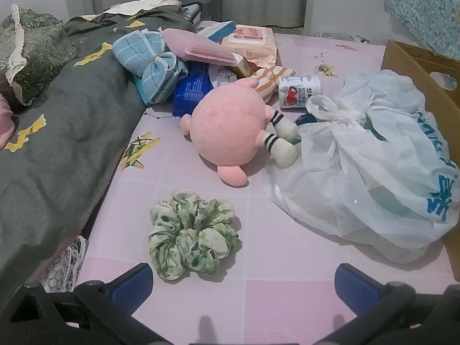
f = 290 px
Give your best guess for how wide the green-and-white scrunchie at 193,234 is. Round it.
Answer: About 8cm across.
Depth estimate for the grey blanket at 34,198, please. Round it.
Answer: The camera is 22cm from the grey blanket at 34,198.
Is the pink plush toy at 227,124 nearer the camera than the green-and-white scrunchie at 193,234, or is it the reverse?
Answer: The green-and-white scrunchie is closer.
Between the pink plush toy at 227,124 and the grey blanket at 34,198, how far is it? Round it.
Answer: Best guess: 21cm.
